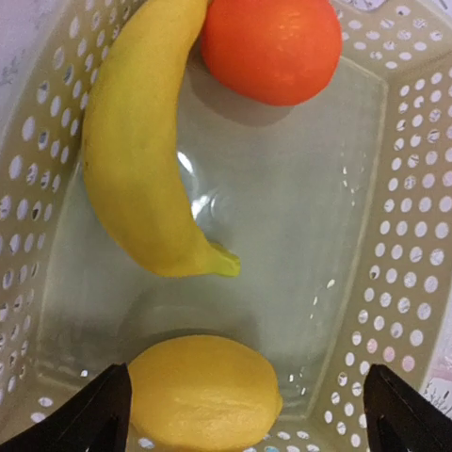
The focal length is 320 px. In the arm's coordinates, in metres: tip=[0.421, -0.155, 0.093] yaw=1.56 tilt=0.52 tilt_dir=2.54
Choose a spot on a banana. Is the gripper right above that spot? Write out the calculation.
Banana: pixel (135, 188)
Spot straight below the gripper: (200, 307)
Error right in the picture ≈ -0.033 m
Error up in the picture ≈ 0.064 m
Picture right, in the arm's axes = (cos(yaw), sin(yaw)) = (cos(1.56), sin(1.56)) = (0.011, 1.000)
Picture up, in the arm's axes = (-sin(yaw), cos(yaw)) = (-1.000, 0.011)
Move = error right × picture right + error up × picture up = -0.033 × (0.011, 1.000) + 0.064 × (-1.000, 0.011) = (-0.064, -0.032) m
Goal = tip + move = (0.421, -0.155) + (-0.064, -0.032) = (0.357, -0.187) m
Length of the move = √((-0.064)² + (-0.032)²) = 0.072 m
Lined up (within 0.02 m)? 0.072 ≥ 0.02, so no
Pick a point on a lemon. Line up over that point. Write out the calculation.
Lemon: pixel (206, 391)
Spot straight below the gripper: (200, 307)
Error right in the picture ≈ -0.007 m
Error up in the picture ≈ -0.024 m
Picture right, in the arm's axes = (cos(yaw), sin(yaw)) = (cos(1.56), sin(1.56)) = (0.011, 1.000)
Picture up, in the arm's axes = (-sin(yaw), cos(yaw)) = (-1.000, 0.011)
Move = error right × picture right + error up × picture up = -0.007 × (0.011, 1.000) + (-0.024) × (-1.000, 0.011) = (0.024, -0.007) m
Goal = tip + move = (0.421, -0.155) + (0.024, -0.007) = (0.445, -0.162) m
Length of the move = √(0.024² + (-0.007)²) = 0.025 m
Lined up already (within 0.02 m)? 0.025 ≥ 0.02, so no
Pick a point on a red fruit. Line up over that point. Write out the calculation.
Red fruit: pixel (273, 51)
Spot straight below the gripper: (200, 307)
Error right in the picture ≈ 0.025 m
Error up in the picture ≈ 0.127 m
Picture right, in the arm's axes = (cos(yaw), sin(yaw)) = (cos(1.56), sin(1.56)) = (0.011, 1.000)
Picture up, in the arm's axes = (-sin(yaw), cos(yaw)) = (-1.000, 0.011)
Move = error right × picture right + error up × picture up = 0.025 × (0.011, 1.000) + 0.127 × (-1.000, 0.011) = (-0.127, 0.026) m
Goal = tip + move = (0.421, -0.155) + (-0.127, 0.026) = (0.294, -0.129) m
Length of the move = √((-0.127)² + 0.026²) = 0.130 m
Lined up already (within 0.02 m)? 0.130 ≥ 0.02, so no
